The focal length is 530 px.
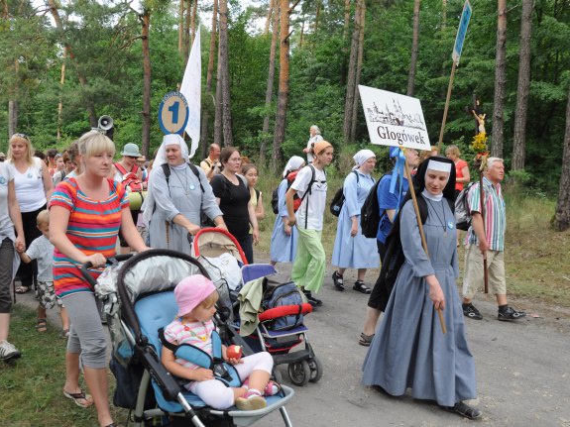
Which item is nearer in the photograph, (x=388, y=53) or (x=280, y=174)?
(x=280, y=174)

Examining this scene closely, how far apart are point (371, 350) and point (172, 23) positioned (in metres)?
33.7

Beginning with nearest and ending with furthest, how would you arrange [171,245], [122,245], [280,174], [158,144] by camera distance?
[171,245] < [122,245] < [280,174] < [158,144]

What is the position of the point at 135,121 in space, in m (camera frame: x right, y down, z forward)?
(-9.72, -5.98, 34.42)

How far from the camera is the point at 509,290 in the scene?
8.46m

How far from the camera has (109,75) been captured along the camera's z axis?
25093mm

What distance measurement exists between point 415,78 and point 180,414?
26.3 m

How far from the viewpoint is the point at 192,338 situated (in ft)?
10.7

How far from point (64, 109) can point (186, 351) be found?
26905 millimetres

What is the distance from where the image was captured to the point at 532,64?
1994 cm

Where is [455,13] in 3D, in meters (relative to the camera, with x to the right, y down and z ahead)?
(8.78, -10.32, 27.70)

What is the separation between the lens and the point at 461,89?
2348cm

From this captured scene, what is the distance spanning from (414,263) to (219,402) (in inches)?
81.2

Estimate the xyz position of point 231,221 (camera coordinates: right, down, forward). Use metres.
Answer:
(-0.64, 0.10, 6.37)

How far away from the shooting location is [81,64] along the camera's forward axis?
23.9 m

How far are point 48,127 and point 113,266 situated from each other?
160 feet

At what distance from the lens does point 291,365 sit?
16.0 feet

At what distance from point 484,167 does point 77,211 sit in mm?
5292

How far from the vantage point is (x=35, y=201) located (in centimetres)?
664

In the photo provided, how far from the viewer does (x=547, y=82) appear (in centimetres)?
1943

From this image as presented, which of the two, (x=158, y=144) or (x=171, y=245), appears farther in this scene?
(x=158, y=144)

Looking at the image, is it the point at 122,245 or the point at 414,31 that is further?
the point at 414,31

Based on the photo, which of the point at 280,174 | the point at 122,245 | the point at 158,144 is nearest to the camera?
the point at 122,245
